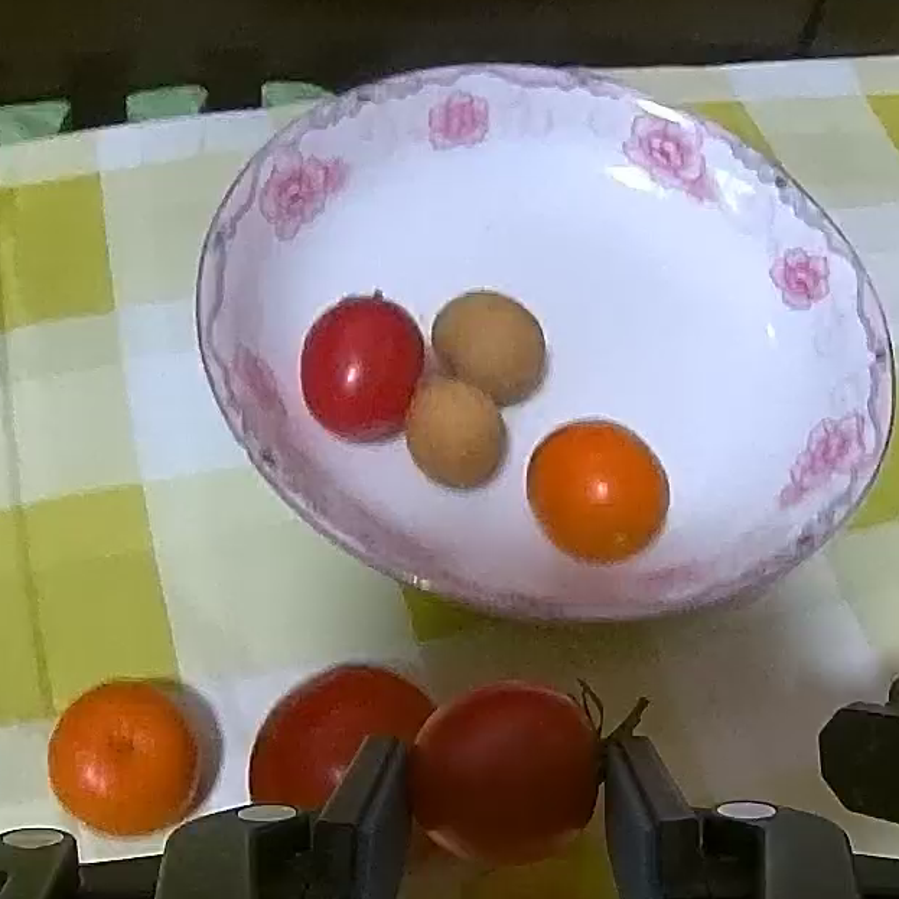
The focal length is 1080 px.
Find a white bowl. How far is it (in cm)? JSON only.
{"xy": [709, 312], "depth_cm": 30.9}
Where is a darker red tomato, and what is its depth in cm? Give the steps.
Pixel: (364, 345)
Edge pixels: (333, 433), (386, 299)
Size in pixels = sqrt((386 - 333)^2 + (433 - 299)^2) = 144 px
True size ≈ 3.5 cm
Depth = focal length * true size / size in pixels = 1080 * 3.5 / 144 = 26.2 cm
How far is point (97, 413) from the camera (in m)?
0.265
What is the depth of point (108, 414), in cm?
26.5
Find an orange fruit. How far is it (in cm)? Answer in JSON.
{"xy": [124, 755], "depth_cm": 20.2}
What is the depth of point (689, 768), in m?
0.248
